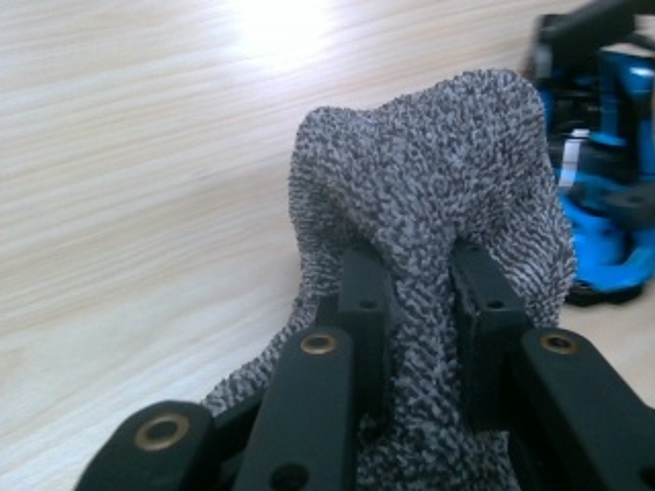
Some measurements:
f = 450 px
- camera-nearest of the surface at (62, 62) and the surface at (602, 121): the surface at (602, 121)
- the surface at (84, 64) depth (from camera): 0.228m
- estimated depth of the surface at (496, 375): 0.072m
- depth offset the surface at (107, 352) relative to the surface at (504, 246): 0.067m
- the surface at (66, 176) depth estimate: 0.196m
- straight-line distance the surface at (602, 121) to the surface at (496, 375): 0.169m
